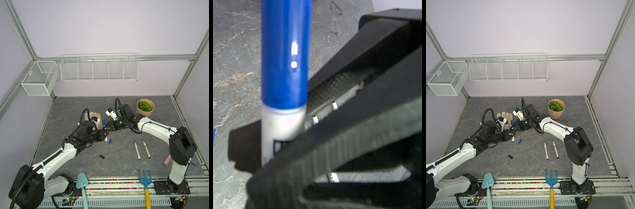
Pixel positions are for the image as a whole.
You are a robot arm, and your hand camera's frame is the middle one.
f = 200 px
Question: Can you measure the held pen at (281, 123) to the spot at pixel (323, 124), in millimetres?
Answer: 12 millimetres

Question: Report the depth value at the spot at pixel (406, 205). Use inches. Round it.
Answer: 3 inches

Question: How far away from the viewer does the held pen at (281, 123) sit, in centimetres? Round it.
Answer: 6 centimetres

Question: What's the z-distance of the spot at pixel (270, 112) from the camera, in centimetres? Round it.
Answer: 6 centimetres

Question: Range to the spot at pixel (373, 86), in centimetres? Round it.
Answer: 7 centimetres

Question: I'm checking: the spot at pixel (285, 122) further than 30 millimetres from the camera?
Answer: Yes

